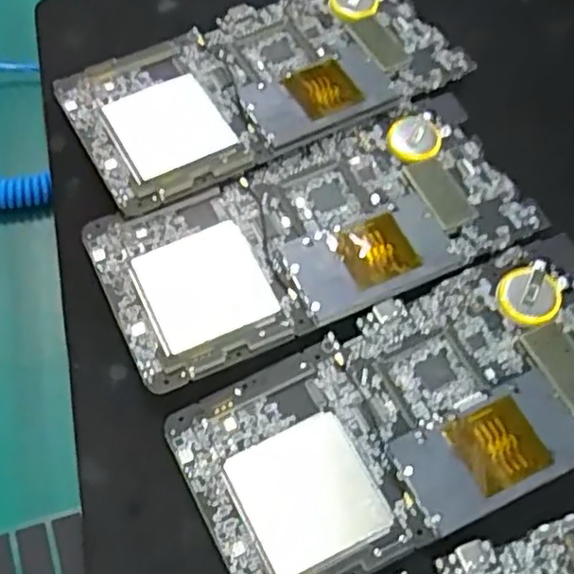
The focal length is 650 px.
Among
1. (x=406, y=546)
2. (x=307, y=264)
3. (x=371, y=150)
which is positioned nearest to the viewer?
(x=406, y=546)

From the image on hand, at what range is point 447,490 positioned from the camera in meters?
0.202

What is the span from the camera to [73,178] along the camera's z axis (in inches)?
9.67

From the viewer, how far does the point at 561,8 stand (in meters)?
0.302

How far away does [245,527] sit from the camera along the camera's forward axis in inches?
7.76

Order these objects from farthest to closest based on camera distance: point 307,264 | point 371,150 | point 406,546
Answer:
point 371,150 > point 307,264 > point 406,546

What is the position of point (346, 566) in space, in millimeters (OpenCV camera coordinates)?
(18, 85, 193)

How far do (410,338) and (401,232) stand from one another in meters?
0.040

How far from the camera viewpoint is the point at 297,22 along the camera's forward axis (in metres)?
0.285

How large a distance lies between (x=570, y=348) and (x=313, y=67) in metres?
0.143

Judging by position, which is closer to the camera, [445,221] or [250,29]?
[445,221]

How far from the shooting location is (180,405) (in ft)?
0.698

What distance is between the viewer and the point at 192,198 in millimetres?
243

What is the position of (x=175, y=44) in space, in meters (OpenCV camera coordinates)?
(-0.046, -0.098, 0.274)

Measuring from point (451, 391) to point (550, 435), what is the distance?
0.105 ft

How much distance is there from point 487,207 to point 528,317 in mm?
46

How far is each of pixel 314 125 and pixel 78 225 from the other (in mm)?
97

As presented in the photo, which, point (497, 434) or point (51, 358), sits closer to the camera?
point (497, 434)

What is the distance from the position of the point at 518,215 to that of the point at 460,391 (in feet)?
0.237

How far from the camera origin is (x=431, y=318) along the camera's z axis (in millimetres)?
230

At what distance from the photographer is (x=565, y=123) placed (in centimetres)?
30.8

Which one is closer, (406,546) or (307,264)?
(406,546)

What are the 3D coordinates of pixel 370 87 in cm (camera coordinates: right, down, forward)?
(3.1, -7.6, 26.7)
